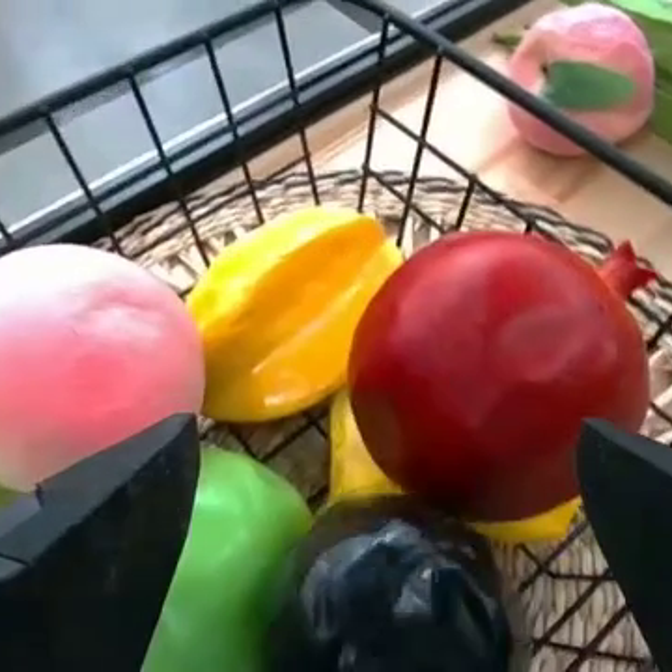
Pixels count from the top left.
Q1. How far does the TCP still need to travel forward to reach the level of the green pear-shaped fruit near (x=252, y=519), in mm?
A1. 35

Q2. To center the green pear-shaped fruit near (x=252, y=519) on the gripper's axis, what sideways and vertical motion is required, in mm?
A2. 34 to the left; 42 down

